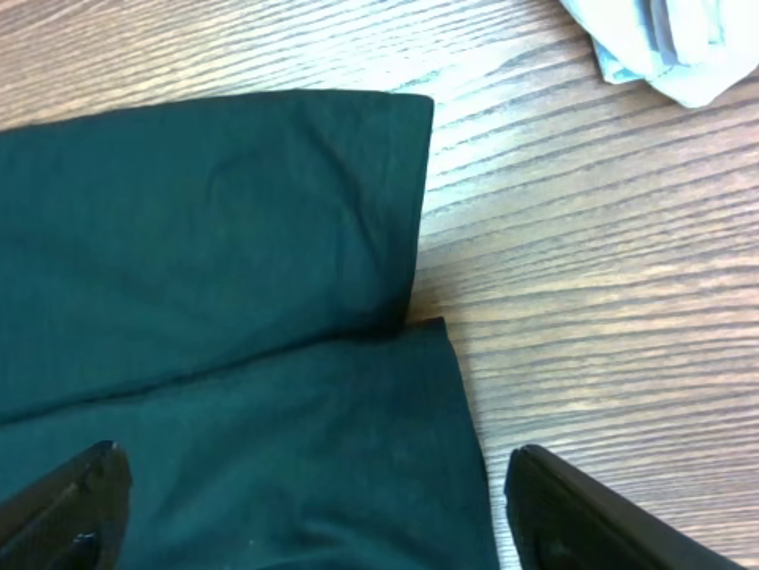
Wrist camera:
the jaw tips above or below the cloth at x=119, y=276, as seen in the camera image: below
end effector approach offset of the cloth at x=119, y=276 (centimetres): 21.0
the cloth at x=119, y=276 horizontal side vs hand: left
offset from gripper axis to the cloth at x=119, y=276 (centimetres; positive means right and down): [-12.0, 5.3]
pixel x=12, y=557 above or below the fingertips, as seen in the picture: below
